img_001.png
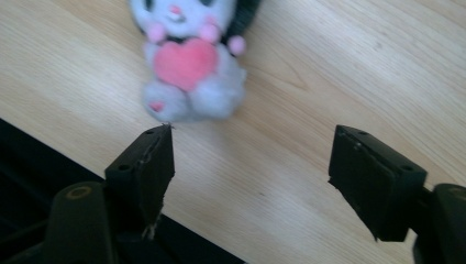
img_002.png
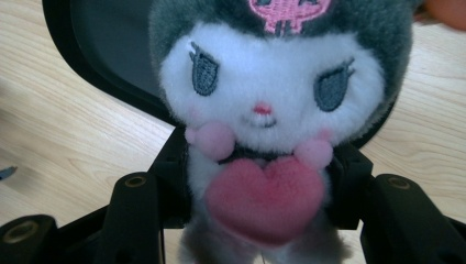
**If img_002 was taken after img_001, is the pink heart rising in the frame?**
no

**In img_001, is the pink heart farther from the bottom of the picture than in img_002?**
yes

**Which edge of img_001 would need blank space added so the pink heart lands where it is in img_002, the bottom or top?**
top

